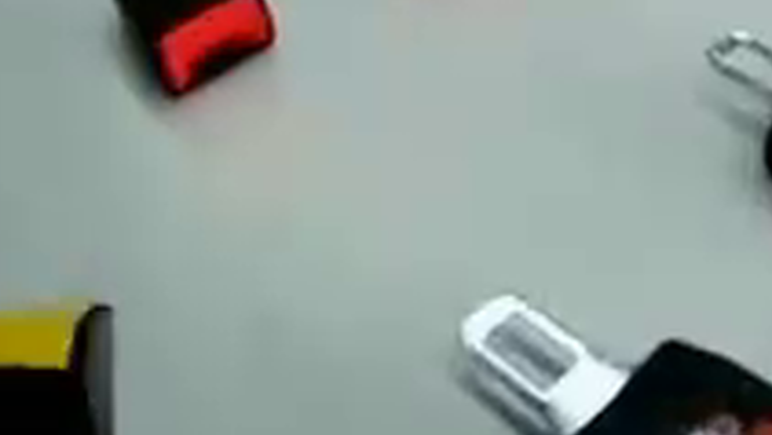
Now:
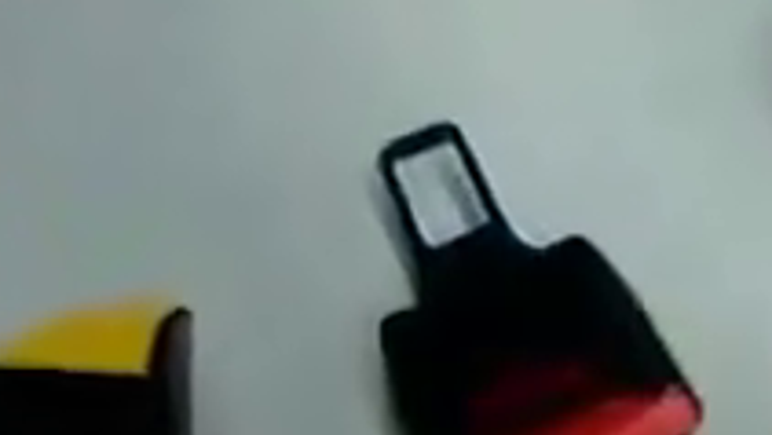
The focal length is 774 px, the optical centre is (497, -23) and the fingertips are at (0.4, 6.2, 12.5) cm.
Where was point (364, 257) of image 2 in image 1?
[474, 425]
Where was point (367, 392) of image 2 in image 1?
out of view
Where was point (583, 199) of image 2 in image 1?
[629, 321]
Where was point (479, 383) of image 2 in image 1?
out of view
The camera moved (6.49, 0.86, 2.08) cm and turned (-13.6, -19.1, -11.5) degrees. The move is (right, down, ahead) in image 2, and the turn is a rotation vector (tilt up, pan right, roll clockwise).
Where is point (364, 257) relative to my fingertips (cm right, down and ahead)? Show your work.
Match in image 1: (474, 425)
Lens distortion: significant, but it mostly cancels in the depth
Corrected for the turn = (474, 425) rotated by (13.6, 19.1, 11.5) degrees = (661, 227)
Parallax in x = 661 - 364 = 297 px
Pixels from centre = 661 - 497 = 164 px
Depth = (focal length · move right - pixels from centre · move ahead) / parallax = (774 · 6.49 - 164 · 2.08) / 297 = (5023.26 - 341.12) / 297 = 4682.14 / 297 = 15.8 cm
Right of the camera ≈ -2.9 cm
Down from the camera ≈ 6.1 cm
Offset = (right, down, depth) - fingertips = (-2.9, 6.1, 15.8) - (0.4, 6.2, 12.5) = (-3.3, -0.1, 3.3) cm
Is that point where the fingertips would close? no
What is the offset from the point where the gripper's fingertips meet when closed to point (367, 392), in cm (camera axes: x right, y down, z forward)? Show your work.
Match in image 1: out of view, so can't triangulate
Depth ≈ 14.5 cm
Right of the camera ≈ -2.7 cm
Down from the camera ≈ 8.8 cm
Offset = (right, down, depth) - fingertips = (-2.7, 8.8, 14.5) - (0.4, 6.2, 12.5) = (-3.1, 2.6, 2.0) cm
Is that point where the fingertips would close? no
